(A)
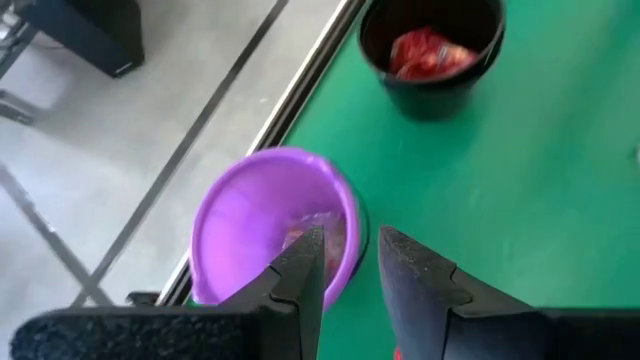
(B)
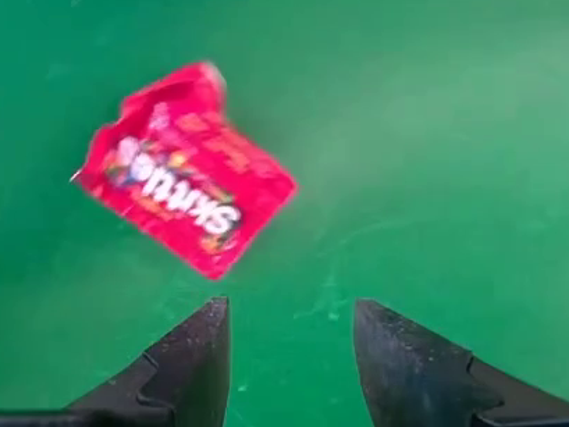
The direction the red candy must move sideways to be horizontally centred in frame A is left.
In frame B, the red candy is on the left.
